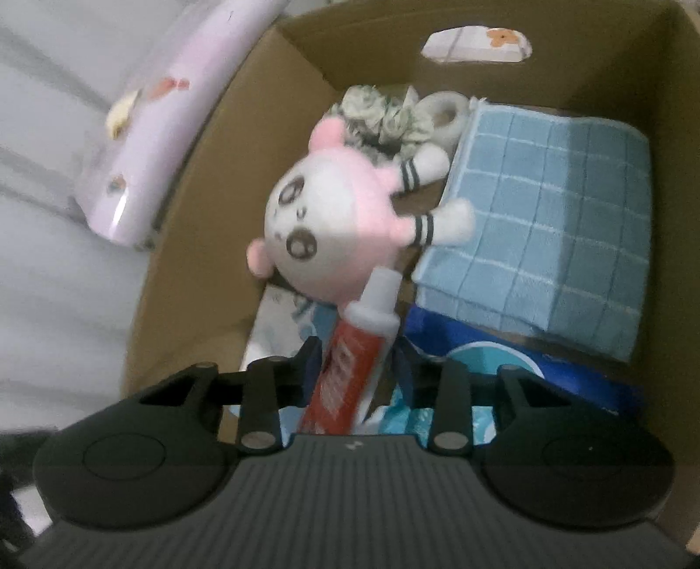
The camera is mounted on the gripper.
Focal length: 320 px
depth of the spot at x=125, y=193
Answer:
43.1 centimeters
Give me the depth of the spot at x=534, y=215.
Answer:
19.1 centimeters
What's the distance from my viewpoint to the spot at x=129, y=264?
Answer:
79.8 centimeters
